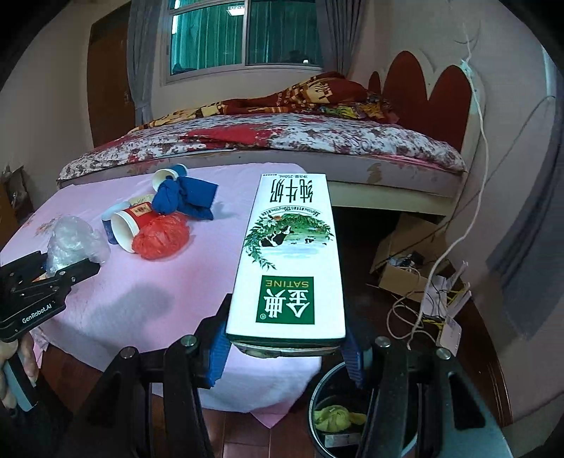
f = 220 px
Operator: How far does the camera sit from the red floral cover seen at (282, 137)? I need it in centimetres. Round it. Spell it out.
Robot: sixty-two centimetres
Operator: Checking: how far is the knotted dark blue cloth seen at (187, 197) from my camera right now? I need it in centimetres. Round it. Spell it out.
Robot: thirty-three centimetres
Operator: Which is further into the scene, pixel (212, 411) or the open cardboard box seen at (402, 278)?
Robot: the open cardboard box seen at (402, 278)
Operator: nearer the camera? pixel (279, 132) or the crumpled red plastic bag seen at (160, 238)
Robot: the crumpled red plastic bag seen at (160, 238)
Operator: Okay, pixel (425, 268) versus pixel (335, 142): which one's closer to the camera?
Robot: pixel (335, 142)
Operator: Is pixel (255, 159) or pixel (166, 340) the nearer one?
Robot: pixel (166, 340)
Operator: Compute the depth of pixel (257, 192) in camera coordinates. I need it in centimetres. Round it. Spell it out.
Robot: fifteen centimetres
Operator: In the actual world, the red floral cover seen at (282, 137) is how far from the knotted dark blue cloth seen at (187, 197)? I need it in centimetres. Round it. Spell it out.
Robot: forty-two centimetres
